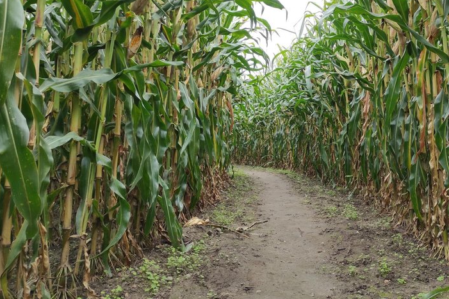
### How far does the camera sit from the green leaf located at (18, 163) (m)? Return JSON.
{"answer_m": 1.56}

